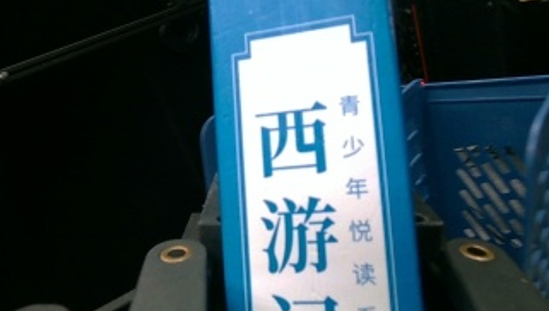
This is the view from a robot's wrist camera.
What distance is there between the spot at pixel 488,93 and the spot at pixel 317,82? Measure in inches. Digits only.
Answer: 8.2
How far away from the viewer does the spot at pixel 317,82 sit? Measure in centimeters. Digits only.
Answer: 7.1
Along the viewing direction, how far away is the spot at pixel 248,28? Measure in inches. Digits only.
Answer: 2.9
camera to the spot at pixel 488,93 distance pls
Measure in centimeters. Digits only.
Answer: 23.4
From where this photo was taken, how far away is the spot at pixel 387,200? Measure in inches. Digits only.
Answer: 2.6
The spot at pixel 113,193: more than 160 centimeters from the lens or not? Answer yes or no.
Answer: no
